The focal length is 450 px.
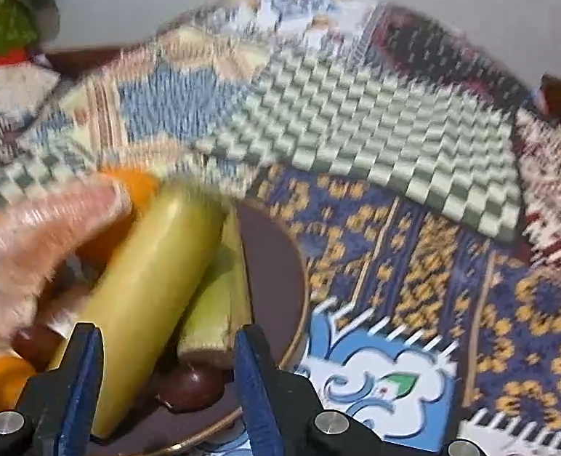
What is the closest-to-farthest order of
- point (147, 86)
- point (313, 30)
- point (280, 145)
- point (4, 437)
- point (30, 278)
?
1. point (4, 437)
2. point (30, 278)
3. point (280, 145)
4. point (147, 86)
5. point (313, 30)

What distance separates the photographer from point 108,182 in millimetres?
211

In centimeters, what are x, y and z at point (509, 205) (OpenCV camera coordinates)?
(17.4, -1.6, 30.7)

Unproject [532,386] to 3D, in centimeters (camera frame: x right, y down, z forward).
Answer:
(14.2, 8.2, 20.6)

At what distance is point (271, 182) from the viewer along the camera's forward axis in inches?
12.72

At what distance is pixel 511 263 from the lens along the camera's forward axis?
24.7cm

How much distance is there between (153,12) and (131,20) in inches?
3.92

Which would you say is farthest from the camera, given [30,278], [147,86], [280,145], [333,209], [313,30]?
[313,30]

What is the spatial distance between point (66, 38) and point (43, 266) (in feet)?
5.52

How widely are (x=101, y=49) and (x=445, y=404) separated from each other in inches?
36.55

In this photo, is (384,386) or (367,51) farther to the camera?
(367,51)

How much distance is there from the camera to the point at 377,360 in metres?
0.21

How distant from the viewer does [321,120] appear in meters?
0.40

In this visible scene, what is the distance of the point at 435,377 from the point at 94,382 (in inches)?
6.43

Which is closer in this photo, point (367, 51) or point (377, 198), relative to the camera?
point (377, 198)

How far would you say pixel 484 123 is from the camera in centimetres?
40.8

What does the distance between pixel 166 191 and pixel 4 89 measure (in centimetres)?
90.4

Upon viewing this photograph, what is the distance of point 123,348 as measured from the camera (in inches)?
6.36

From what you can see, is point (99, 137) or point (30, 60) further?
point (30, 60)

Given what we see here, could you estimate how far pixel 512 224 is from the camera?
0.983 feet

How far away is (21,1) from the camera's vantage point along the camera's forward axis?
1319 mm

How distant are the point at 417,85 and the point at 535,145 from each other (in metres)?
0.14

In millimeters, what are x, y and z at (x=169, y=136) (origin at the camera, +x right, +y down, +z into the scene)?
(-96, -81, 383)
